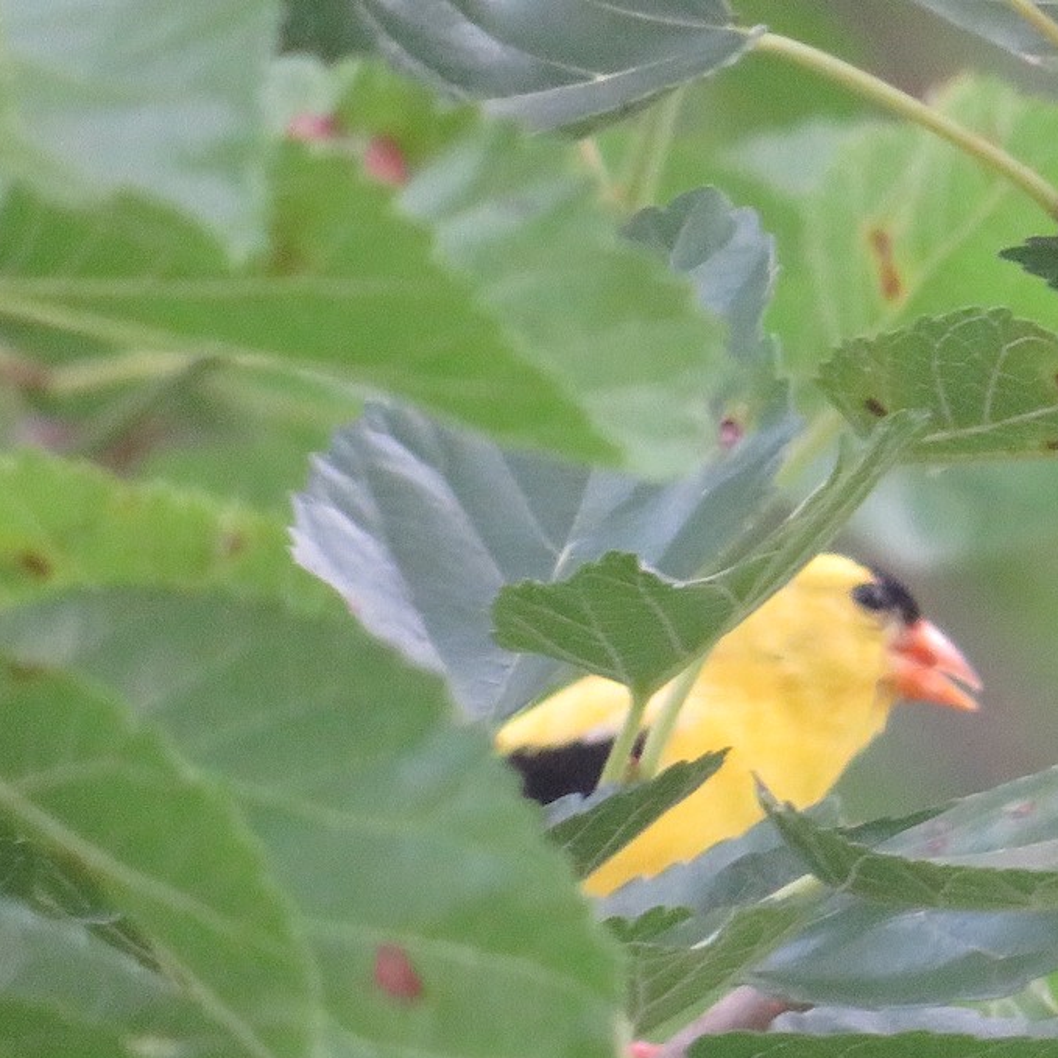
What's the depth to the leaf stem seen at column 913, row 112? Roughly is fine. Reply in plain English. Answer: Approximately 46 centimeters.
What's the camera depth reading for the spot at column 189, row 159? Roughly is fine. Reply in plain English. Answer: I'd estimate 33 centimeters.
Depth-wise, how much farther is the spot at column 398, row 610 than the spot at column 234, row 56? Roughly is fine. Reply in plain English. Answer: Close to 17 centimeters.
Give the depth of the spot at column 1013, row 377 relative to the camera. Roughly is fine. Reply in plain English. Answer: That's 46 centimeters.
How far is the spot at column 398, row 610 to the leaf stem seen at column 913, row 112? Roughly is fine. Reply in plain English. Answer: They're about 11 centimeters apart.
